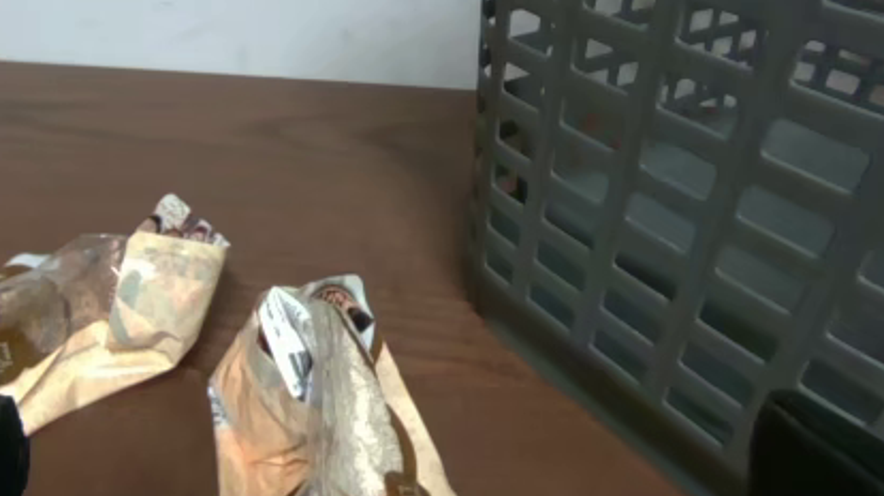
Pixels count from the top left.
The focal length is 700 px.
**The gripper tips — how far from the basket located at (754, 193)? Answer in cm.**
17.6cm

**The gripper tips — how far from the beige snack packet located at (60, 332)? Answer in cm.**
24.3cm

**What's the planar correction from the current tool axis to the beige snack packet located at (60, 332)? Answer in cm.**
left 12.7cm / down 11.5cm

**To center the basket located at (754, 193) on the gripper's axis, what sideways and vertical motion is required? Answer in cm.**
right 12.5cm / down 2.3cm

